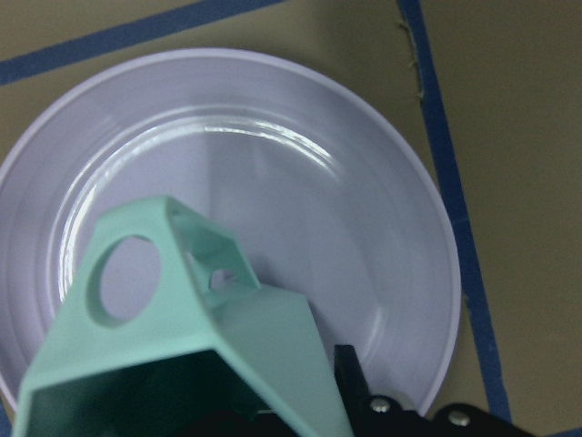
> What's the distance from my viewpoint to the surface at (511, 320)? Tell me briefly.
Approximately 0.200 m.
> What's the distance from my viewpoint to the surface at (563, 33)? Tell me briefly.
Approximately 0.182 m.
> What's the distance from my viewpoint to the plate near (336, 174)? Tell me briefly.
Approximately 0.182 m.
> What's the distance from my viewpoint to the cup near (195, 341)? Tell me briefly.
Approximately 0.089 m.
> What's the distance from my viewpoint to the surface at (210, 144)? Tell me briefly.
Approximately 0.184 m.
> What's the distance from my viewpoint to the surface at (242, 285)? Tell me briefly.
Approximately 0.183 m.
